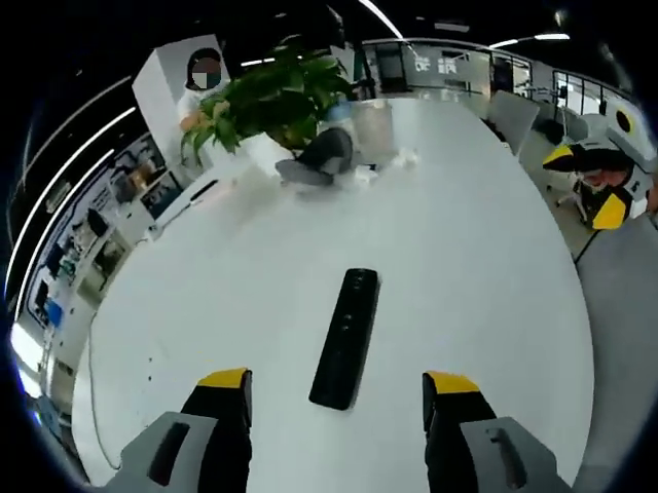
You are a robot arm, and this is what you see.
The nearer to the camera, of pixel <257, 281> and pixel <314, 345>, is pixel <314, 345>.
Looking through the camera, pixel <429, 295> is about 216 millimetres away.
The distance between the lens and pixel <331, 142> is 403 millimetres.
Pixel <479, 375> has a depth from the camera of 151 millimetres.
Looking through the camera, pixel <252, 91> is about 273 millimetres away.
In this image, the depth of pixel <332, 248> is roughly 290 millimetres.
